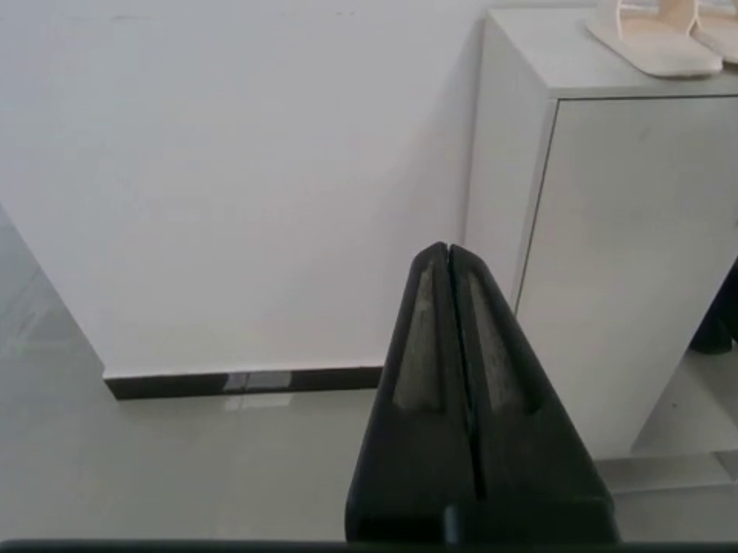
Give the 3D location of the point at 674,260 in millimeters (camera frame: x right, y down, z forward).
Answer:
(258, -14, 405)

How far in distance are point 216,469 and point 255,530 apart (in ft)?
0.331

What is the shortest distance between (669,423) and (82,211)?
76.2 centimetres

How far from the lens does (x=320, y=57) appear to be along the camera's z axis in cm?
47.7

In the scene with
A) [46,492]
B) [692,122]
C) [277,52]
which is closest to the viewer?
[692,122]

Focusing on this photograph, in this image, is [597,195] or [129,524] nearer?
[597,195]

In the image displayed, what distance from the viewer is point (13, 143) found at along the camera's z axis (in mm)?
533

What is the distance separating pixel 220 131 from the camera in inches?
20.69

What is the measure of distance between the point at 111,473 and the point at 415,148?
22.87 inches

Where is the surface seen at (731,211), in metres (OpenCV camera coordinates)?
(0.286, -0.052, 0.374)

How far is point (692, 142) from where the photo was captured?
0.335 metres

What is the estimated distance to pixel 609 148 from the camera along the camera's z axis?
33.7cm

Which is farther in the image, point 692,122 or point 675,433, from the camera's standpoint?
point 675,433

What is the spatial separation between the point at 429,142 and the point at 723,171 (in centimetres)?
27.7

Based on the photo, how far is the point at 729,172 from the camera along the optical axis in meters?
0.351

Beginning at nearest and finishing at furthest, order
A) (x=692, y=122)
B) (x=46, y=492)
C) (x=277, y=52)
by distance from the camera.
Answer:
1. (x=692, y=122)
2. (x=277, y=52)
3. (x=46, y=492)

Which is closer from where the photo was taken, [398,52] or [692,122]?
[692,122]

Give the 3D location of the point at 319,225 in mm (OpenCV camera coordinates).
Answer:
(-58, -61, 604)

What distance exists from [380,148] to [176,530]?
531 millimetres

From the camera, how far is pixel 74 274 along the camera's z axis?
646 mm

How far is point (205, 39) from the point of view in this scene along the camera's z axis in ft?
1.530

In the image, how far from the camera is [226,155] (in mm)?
544

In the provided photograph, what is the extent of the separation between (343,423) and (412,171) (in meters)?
0.379
